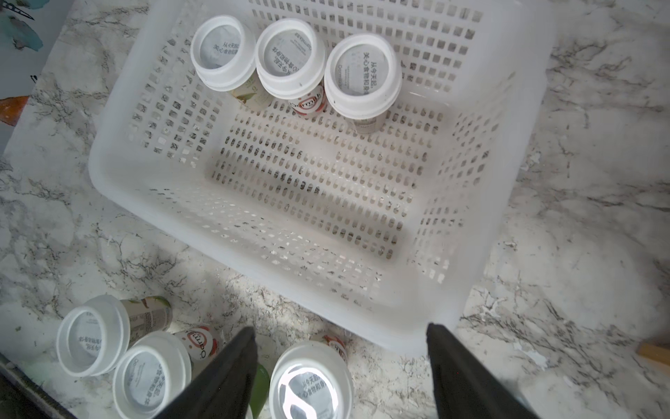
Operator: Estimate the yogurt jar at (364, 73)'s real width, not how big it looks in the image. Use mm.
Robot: Roughly 68 mm
